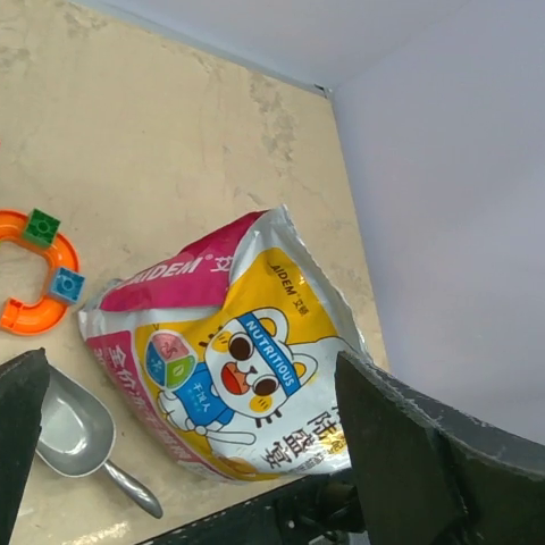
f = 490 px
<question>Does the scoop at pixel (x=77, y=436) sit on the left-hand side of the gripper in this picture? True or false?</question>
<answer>True</answer>
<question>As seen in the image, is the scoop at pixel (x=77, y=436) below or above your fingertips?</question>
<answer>Below</answer>
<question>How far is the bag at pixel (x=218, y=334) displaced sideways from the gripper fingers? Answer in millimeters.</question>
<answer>9 mm to the right</answer>
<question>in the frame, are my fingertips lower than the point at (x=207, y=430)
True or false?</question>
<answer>False</answer>
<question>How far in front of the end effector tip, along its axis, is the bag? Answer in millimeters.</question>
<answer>182 mm</answer>
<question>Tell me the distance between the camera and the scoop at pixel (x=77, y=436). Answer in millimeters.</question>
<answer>529 mm</answer>
